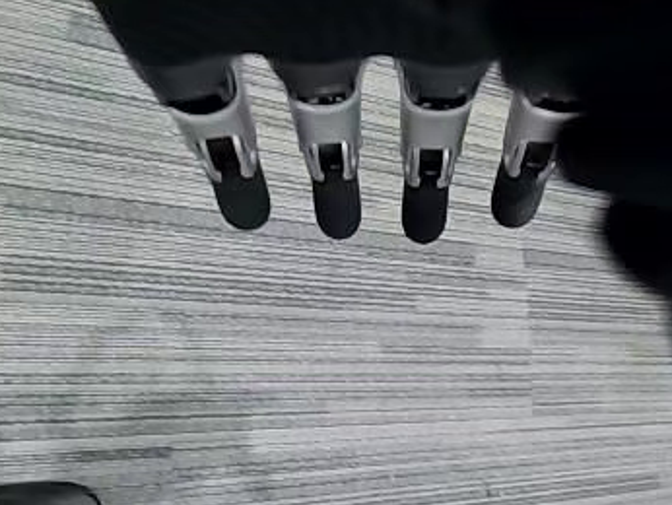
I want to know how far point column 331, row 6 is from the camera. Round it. Its depth is about 0.08 m.
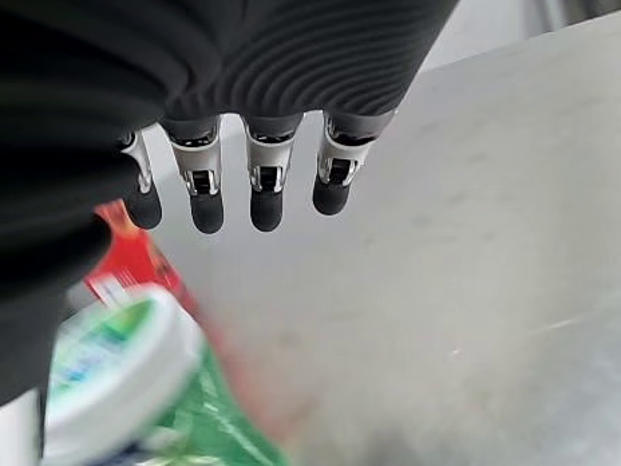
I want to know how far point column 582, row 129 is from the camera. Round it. Its depth is about 0.29 m.
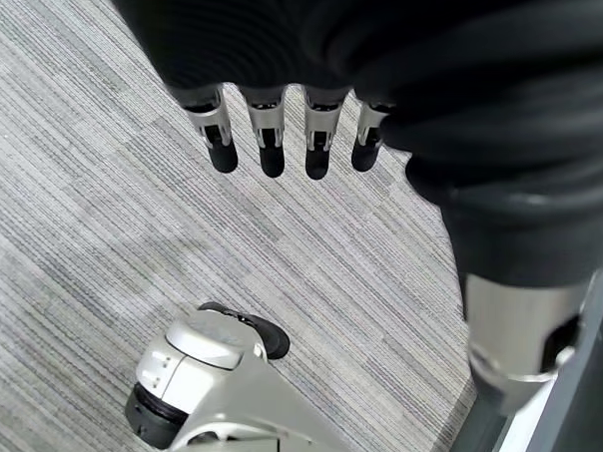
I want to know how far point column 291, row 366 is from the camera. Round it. Its depth is about 0.61 m.
